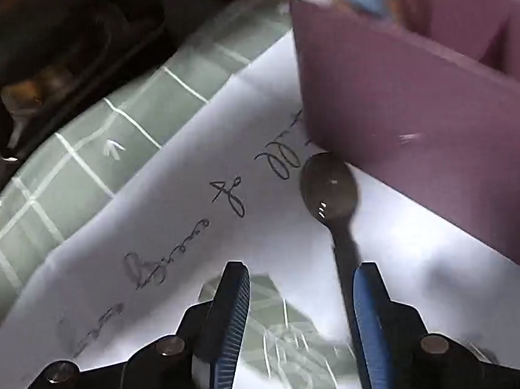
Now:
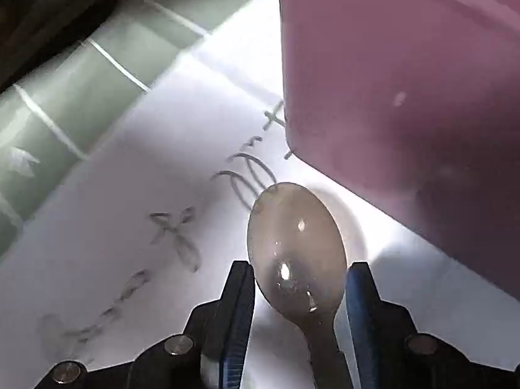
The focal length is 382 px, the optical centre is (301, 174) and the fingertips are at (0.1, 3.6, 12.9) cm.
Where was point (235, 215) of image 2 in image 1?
[272, 181]
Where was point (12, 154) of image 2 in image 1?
[104, 143]
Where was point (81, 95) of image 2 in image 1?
[158, 105]
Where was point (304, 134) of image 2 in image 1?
[317, 130]
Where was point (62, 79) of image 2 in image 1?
[142, 94]
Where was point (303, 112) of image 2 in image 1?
[315, 115]
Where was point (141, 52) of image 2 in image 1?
[201, 76]
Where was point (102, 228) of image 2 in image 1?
[175, 193]
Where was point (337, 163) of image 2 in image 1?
[342, 148]
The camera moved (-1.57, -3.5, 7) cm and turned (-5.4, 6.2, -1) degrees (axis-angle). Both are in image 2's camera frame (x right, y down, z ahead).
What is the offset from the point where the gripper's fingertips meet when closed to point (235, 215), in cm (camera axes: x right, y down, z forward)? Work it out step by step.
Match in image 1: (272, 181)
Lens distortion: small
With the camera's turn undone = (272, 181) rotated by (5.4, -6.2, 1) degrees = (230, 144)
Parallax in y = 144 - 215 = -71 px
Pixels from centre = 144 - 174 = -30 px
Depth = (focal length * move down - pixels from centre * move ahead) / parallax = (382 * (-3.5) - (-30) * 7) / (-71) = (-1337 - (-210)) / (-71) = -1127 / (-71) = 15.9 cm
Right of the camera = (x - centre x) * depth / focal length = (235 - 301) * 15.9 / 382 = -2.7 cm
Down from the camera = (y - centre y) * depth / focal length = (215 - 174) * 15.9 / 382 = 1.7 cm
Offset = (right, down, depth) - fingertips = (-2.7, 1.7, 15.9) - (0.1, 3.6, 12.9) = (-2.8, -1.9, 3.0) cm
Between the fingers? no
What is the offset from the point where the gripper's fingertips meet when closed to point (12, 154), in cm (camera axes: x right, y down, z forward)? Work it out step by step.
Match in image 1: (104, 143)
Lens distortion: significant, but it mostly cancels in the depth
With the camera's turn undone = (104, 143) rotated by (5.4, -6.2, 1) degrees = (46, 99)
Parallax in y = 99 - 154 = -55 px
Pixels from centre = 99 - 174 = -75 px
Depth = (focal length * move down - pixels from centre * move ahead) / parallax = (382 * (-3.5) - (-75) * 7) / (-55) = (-1337 - (-525)) / (-55) = -812 / (-55) = 14.8 cm
Right of the camera ~ -14.2 cm
Down from the camera ~ -1.0 cm
Offset = (right, down, depth) - fingertips = (-14.2, -1.0, 14.8) - (0.1, 3.6, 12.9) = (-14.3, -4.6, 1.9) cm
Between the fingers? no
